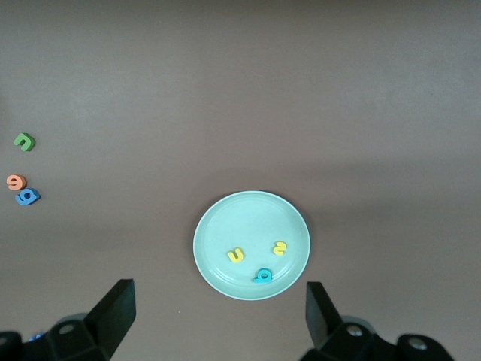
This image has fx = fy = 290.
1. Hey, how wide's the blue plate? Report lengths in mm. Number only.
197
